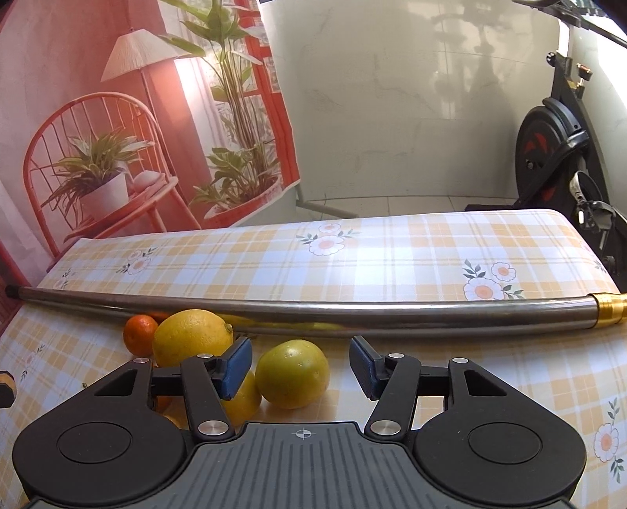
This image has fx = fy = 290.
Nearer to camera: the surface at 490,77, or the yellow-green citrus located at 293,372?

The yellow-green citrus located at 293,372 is the nearer one.

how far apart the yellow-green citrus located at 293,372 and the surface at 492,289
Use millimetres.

Best guess: 189 mm.

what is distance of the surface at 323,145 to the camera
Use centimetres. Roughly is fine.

The surface at 323,145 sits about 117 cm away.

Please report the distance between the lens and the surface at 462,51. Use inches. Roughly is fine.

I'd say 30 in.

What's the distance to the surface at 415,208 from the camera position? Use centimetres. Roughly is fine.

Around 120 cm.

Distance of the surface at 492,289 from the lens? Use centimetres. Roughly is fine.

Its depth is about 22 cm.

